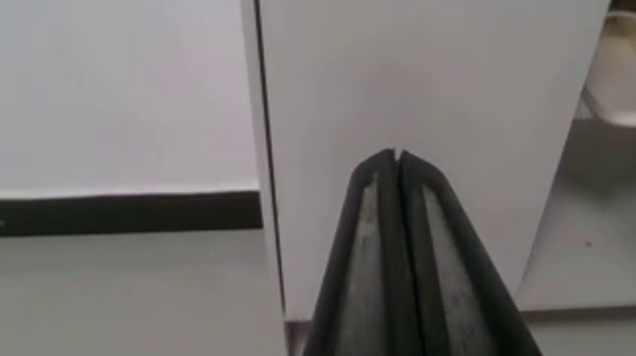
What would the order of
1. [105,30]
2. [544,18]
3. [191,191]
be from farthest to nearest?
[191,191] → [105,30] → [544,18]

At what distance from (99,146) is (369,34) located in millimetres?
524

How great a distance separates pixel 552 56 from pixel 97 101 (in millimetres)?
557

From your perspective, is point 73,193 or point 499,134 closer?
point 499,134

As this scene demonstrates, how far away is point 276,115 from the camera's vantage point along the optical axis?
479 mm

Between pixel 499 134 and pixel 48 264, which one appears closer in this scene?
pixel 499 134

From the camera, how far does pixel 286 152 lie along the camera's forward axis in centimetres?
50.5

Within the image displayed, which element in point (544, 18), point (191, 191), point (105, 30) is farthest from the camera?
point (191, 191)

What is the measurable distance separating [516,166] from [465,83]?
105 mm

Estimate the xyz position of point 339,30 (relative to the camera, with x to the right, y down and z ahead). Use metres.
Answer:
(0.015, -0.099, 0.438)

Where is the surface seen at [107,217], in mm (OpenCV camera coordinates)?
(-296, 56, 922)

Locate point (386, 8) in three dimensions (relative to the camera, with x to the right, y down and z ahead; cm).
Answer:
(4.6, -11.2, 43.1)

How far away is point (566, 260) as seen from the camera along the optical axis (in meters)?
0.732

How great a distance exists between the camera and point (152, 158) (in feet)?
2.855

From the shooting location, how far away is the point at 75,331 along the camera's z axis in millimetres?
836

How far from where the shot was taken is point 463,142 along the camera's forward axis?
1.690 feet

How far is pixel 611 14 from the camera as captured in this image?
24.67 inches

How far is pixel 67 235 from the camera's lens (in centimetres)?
94.1

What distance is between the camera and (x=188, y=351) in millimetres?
812

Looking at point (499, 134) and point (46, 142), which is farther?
point (46, 142)

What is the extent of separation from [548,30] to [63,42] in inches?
21.43

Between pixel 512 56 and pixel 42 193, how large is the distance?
0.688 metres

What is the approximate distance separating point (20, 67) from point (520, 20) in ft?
1.928
